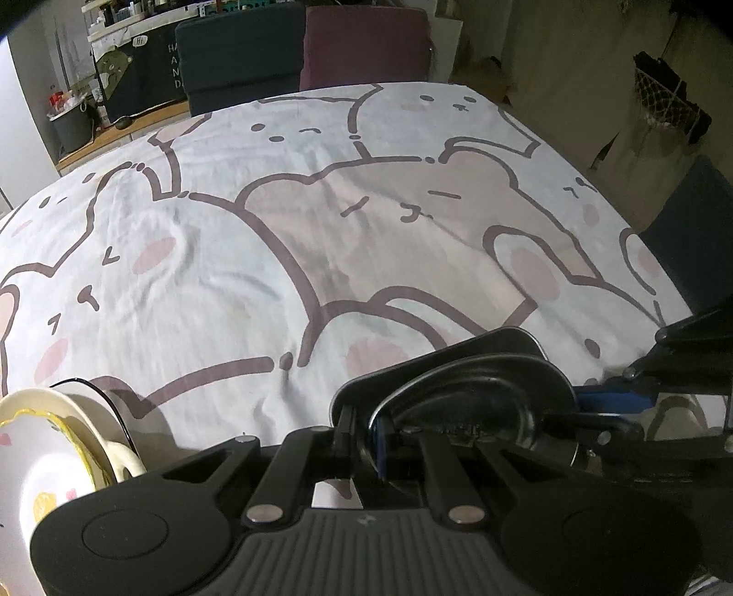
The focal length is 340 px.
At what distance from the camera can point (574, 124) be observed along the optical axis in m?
1.82

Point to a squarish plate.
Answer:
(426,362)

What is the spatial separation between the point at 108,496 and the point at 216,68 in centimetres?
114.7

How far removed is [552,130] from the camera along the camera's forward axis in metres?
2.03

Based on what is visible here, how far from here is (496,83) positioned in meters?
2.08

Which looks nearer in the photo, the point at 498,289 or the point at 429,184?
the point at 498,289

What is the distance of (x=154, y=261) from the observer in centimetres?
26.6

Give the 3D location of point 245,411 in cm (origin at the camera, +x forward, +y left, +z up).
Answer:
(21.5, 8.0, -5.1)

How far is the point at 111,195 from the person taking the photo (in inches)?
12.16

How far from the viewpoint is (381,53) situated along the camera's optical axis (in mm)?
1411

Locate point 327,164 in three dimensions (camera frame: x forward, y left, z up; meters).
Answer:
(0.343, 0.042, 0.187)

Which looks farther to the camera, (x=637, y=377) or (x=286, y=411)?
(x=286, y=411)

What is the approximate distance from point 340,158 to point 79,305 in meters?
0.32

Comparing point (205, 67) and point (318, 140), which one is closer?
point (318, 140)

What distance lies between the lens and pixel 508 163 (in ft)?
1.25

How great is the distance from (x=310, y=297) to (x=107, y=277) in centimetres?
20.5

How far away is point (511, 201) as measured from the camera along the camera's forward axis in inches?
13.43

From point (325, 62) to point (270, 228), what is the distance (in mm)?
1650

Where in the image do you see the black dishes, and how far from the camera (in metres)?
(458,389), 0.162 metres

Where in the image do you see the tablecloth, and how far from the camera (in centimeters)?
[275, 220], 29.6 centimeters
